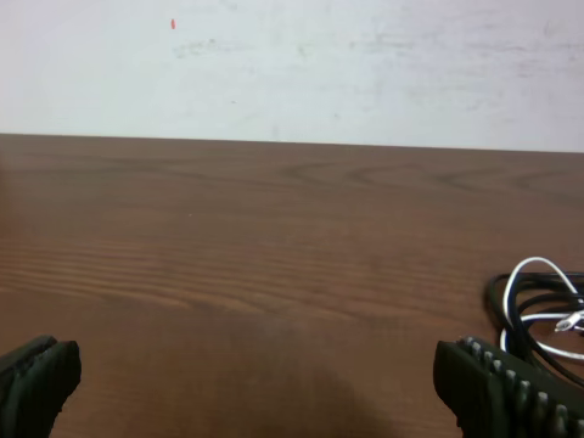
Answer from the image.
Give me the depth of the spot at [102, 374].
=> 26.3cm.
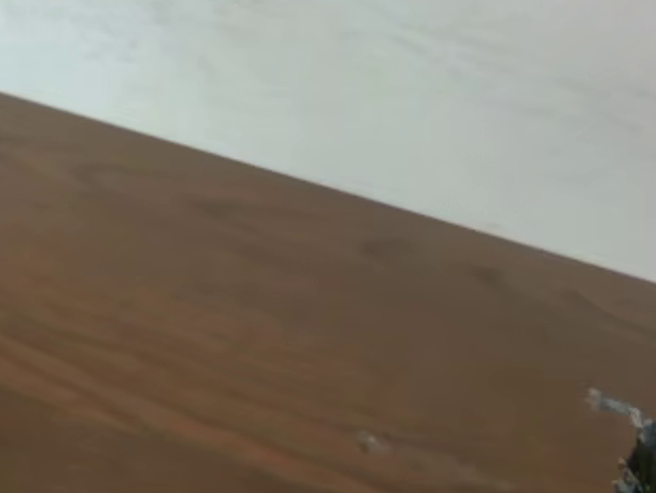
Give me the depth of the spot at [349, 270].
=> 51.0cm.
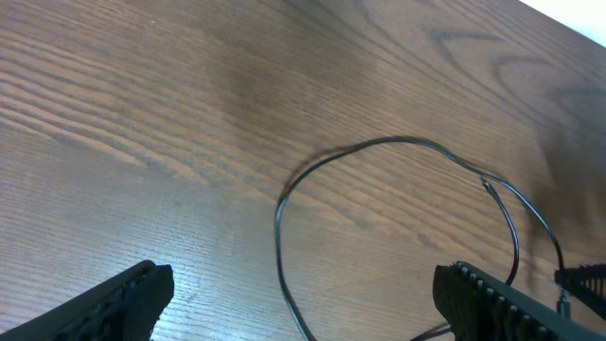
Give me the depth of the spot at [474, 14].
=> 39.3cm.
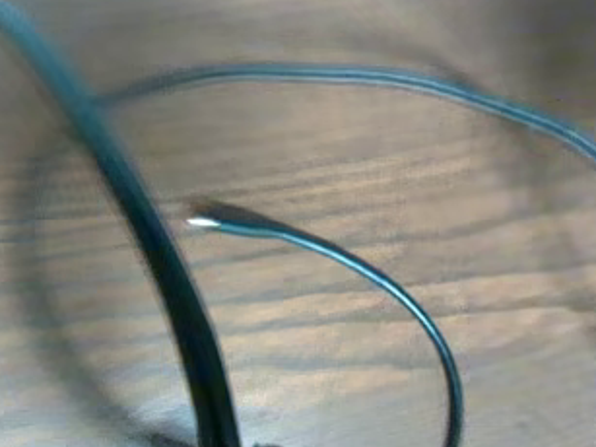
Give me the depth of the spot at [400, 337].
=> 26.0cm.
